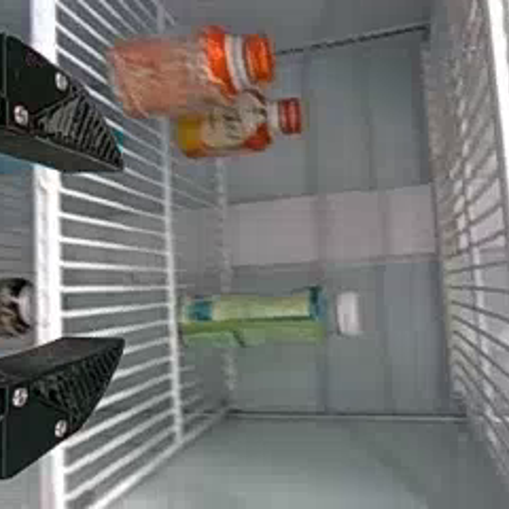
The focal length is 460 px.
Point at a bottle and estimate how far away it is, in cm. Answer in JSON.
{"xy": [225, 132], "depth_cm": 47.3}
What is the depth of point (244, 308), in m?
0.439
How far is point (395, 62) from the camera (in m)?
0.592
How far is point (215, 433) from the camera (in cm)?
51.0
